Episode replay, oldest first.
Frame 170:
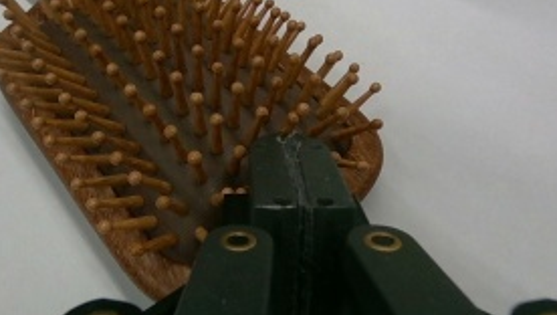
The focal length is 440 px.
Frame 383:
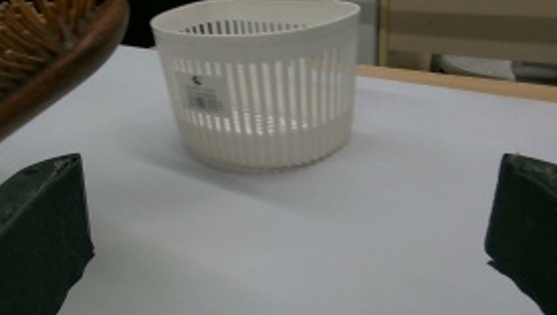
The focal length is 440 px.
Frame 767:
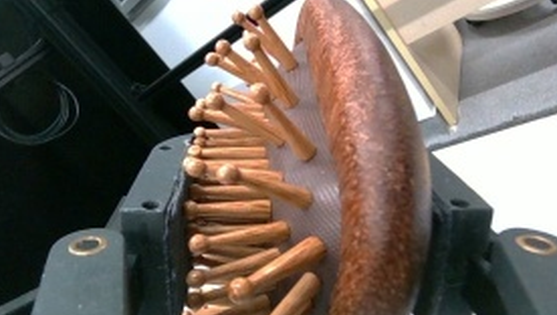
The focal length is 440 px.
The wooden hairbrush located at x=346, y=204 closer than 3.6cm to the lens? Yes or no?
No
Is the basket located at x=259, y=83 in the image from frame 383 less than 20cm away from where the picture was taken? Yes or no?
No
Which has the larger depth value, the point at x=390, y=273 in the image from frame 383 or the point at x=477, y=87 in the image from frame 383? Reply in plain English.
Between the point at x=390, y=273 in the image from frame 383 and the point at x=477, y=87 in the image from frame 383, the object deeper in the scene is the point at x=477, y=87 in the image from frame 383.
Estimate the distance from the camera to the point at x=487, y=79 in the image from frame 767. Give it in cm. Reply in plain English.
The point at x=487, y=79 in the image from frame 767 is at a depth of 150.6cm.
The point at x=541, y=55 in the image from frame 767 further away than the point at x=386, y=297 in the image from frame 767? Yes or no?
Yes
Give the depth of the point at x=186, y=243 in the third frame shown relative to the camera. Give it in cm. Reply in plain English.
The point at x=186, y=243 in the third frame shown lies at roughly 8.9cm from the camera.
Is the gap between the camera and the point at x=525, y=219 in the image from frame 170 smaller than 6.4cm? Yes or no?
No
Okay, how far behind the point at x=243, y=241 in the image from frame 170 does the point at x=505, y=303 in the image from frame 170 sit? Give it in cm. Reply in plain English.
With the point at x=243, y=241 in the image from frame 170 set to zero depth, the point at x=505, y=303 in the image from frame 170 sits at 5.0cm.
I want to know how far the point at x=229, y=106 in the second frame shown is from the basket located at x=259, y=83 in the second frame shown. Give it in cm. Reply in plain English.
Going straight from the point at x=229, y=106 in the second frame shown to the basket located at x=259, y=83 in the second frame shown covers 2.7cm.
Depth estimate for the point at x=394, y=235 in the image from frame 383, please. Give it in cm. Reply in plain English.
The camera is separated from the point at x=394, y=235 in the image from frame 383 by 25.0cm.
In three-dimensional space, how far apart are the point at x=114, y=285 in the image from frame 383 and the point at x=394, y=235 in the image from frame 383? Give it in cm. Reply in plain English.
Between the point at x=114, y=285 in the image from frame 383 and the point at x=394, y=235 in the image from frame 383, the distance is 15.4cm.
